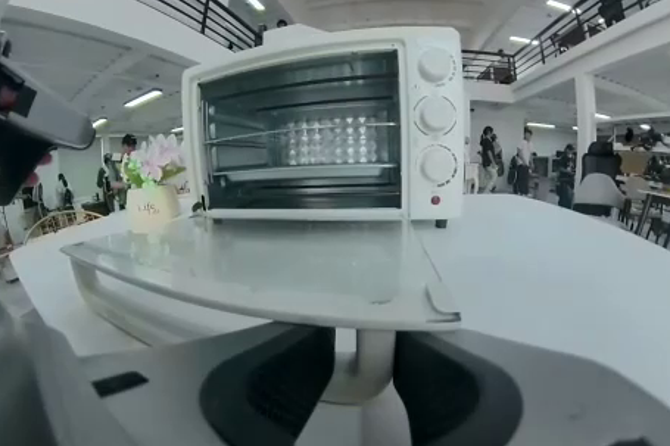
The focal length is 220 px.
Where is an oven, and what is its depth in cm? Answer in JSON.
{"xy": [312, 124], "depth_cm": 53.7}
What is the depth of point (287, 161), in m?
0.564
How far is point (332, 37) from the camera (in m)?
0.255
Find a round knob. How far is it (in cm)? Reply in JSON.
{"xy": [438, 164], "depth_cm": 26.8}
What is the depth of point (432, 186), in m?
0.282
